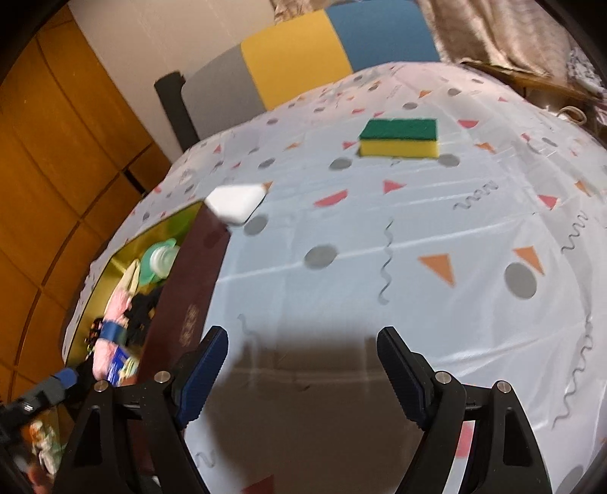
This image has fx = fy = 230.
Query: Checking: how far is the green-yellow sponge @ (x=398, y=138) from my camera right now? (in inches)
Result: The estimated depth of the green-yellow sponge @ (x=398, y=138) from the camera is 9.1 in.
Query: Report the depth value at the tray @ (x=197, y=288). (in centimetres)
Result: In this image, the depth of the tray @ (x=197, y=288) is roughly 19.4 cm.
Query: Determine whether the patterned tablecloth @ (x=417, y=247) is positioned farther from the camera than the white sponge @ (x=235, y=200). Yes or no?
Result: No
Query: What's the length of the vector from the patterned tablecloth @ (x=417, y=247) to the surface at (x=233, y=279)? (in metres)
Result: The patterned tablecloth @ (x=417, y=247) and the surface at (x=233, y=279) are 0.167 m apart.
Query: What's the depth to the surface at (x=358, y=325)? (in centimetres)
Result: In camera coordinates, the surface at (x=358, y=325) has a depth of 14.8 cm.
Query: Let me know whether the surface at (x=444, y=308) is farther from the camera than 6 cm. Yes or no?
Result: Yes
